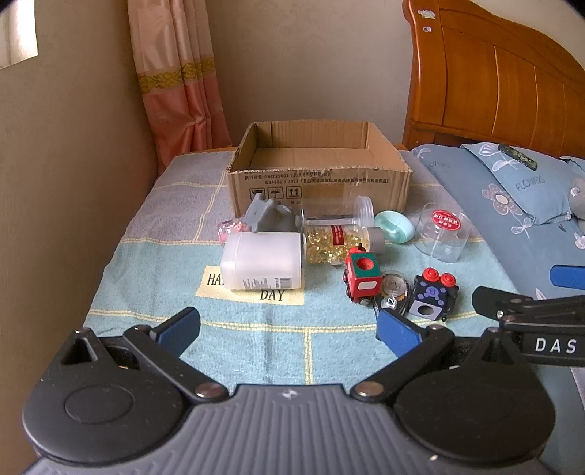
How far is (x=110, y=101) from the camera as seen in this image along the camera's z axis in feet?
1.712

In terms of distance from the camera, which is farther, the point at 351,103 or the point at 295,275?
the point at 351,103

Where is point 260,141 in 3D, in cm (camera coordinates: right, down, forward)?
(-6.2, -21.9, 54.2)

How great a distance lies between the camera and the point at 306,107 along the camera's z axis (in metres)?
0.977

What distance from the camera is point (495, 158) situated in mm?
671

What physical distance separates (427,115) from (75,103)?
1039 mm

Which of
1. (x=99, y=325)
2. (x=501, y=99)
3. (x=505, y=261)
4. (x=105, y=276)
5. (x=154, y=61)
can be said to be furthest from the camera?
(x=501, y=99)

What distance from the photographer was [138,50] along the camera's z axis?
1.679ft

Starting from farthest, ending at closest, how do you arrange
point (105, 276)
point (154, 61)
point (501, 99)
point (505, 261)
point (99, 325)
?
point (501, 99) > point (154, 61) > point (505, 261) > point (105, 276) > point (99, 325)

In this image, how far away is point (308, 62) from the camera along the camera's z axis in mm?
853

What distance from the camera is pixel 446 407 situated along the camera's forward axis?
1.87 inches

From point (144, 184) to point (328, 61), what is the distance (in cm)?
78.4

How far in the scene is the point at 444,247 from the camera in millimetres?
306

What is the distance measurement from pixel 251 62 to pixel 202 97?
0.319 metres

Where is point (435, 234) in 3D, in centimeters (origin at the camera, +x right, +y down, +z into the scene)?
(18.2, -1.4, 30.7)

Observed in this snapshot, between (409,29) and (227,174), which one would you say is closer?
(227,174)

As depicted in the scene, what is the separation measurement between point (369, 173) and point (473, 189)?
1.744ft

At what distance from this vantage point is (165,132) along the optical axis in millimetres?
731

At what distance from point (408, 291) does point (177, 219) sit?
0.337 metres

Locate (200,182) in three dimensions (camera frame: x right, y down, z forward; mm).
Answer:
(-163, -116, 472)

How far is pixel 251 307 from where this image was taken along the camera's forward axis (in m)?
0.277

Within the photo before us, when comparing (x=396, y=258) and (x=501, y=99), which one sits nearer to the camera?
(x=396, y=258)

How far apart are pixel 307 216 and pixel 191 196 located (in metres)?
0.205
